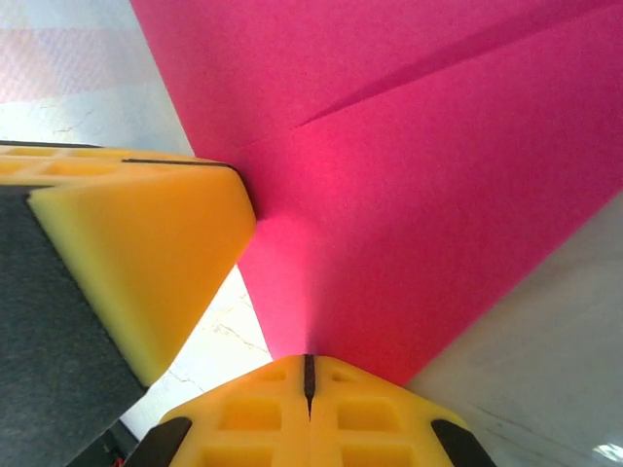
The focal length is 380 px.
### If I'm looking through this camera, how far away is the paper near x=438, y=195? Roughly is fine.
2 inches

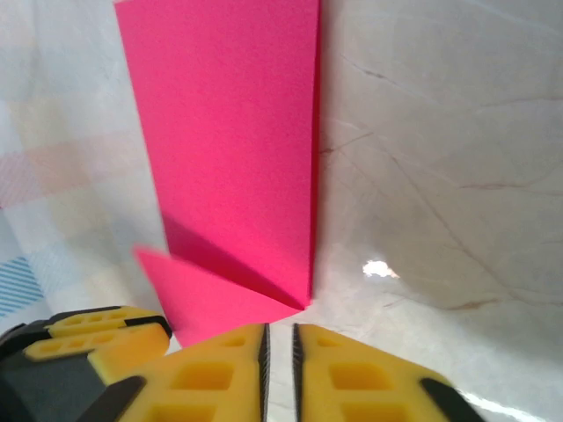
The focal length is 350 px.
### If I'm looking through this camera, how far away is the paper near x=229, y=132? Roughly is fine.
5 inches

